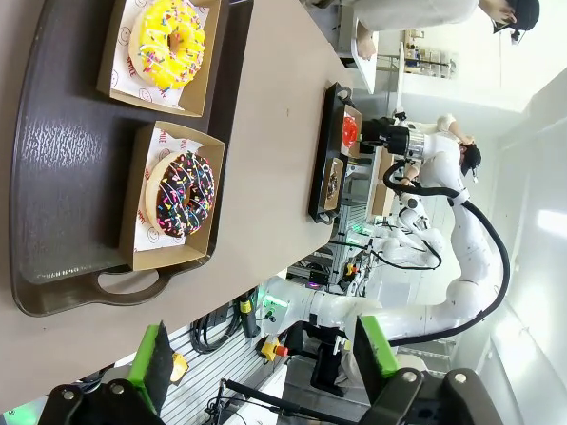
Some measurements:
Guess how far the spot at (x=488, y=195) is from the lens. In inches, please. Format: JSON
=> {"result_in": 173.0}
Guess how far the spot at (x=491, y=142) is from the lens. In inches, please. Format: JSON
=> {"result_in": 168.6}
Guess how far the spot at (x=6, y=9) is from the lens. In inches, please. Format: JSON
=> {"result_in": 6.2}
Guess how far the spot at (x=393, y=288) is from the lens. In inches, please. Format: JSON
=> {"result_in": 115.2}
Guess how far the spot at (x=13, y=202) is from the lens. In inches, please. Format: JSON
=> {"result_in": 8.1}
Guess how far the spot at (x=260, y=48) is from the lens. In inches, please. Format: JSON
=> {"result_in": 21.3}
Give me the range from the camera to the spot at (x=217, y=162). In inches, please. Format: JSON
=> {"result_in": 16.4}
